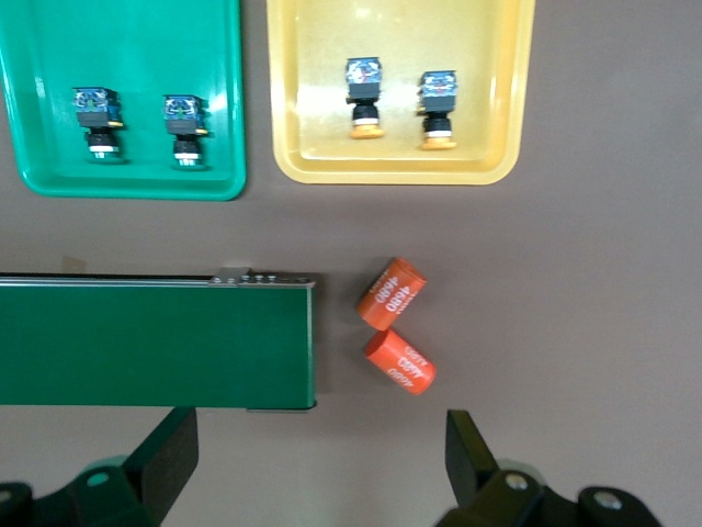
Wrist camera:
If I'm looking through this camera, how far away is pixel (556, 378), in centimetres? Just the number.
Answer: 56.2
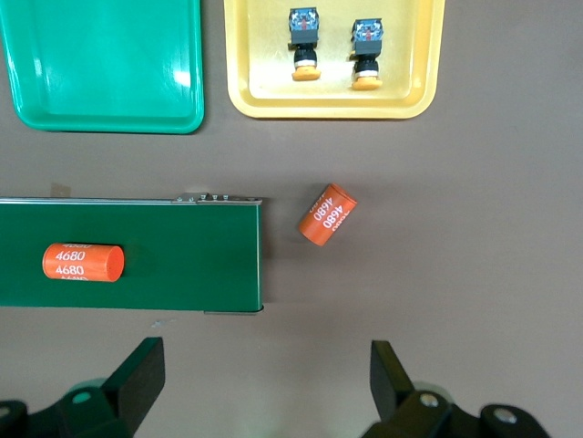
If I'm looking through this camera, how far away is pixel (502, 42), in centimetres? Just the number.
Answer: 45.2
